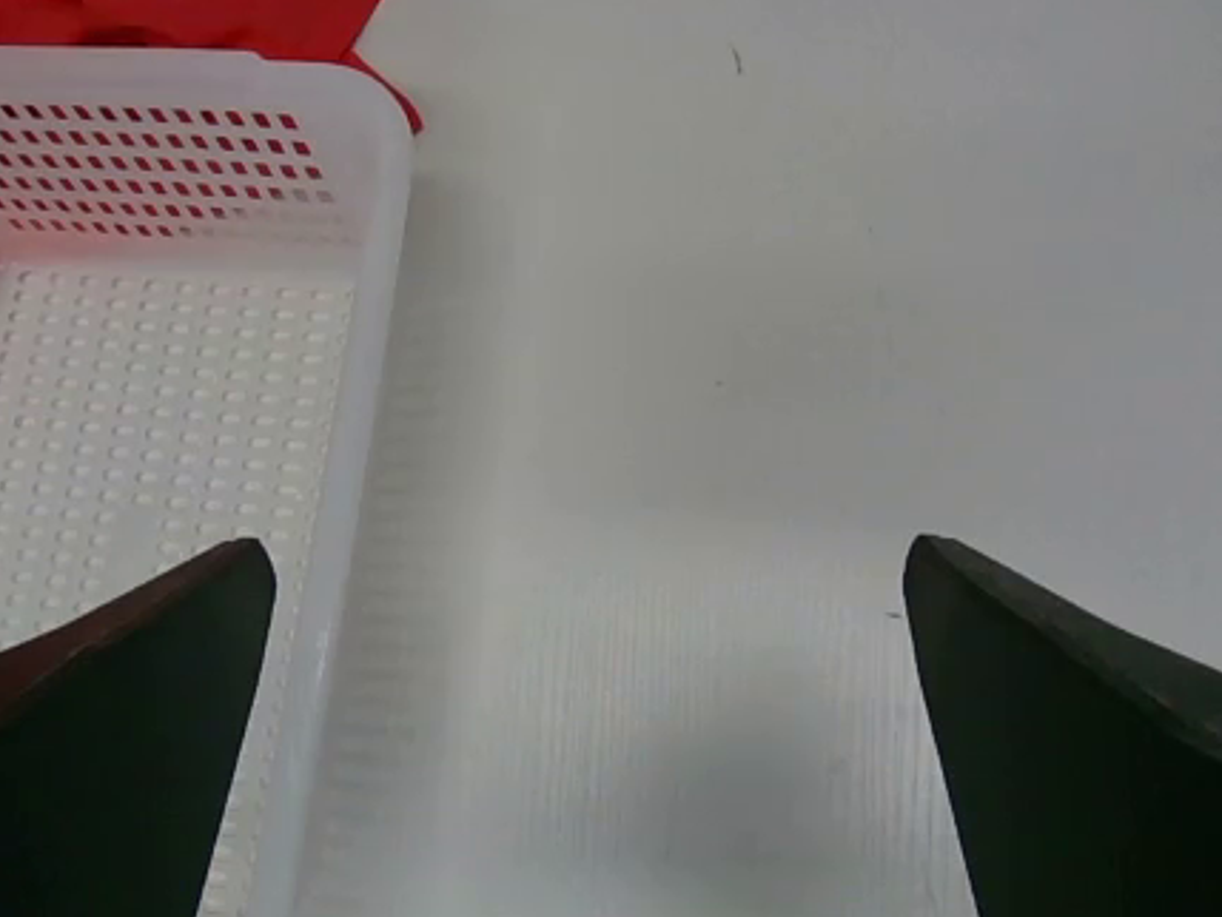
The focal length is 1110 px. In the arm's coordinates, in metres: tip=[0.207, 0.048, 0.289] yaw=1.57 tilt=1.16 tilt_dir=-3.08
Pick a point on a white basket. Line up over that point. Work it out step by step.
White basket: at (35, 331)
Going straight down, the gripper lands at: (698, 688)
Error right in the image ≈ -0.291 m
Error up in the image ≈ 0.156 m
Image right, in the arm's axes = (cos(yaw), sin(yaw)) = (cos(1.57), sin(1.57)) = (0.001, 1.000)
Image up, in the arm's axes = (-sin(yaw), cos(yaw)) = (-1.000, 0.001)
Move = error right · image right + error up · image up = -0.291 · (0.001, 1.000) + 0.156 · (-1.000, 0.001) = (-0.156, -0.291) m
New position = tip + move = (0.207, 0.048) + (-0.156, -0.291) = (0.051, -0.243) m
Distance to move = √((-0.156)² + (-0.291)²) = 0.330 m
Lined up to begin with (within 0.02 m)? 0.330 ≥ 0.02, so no
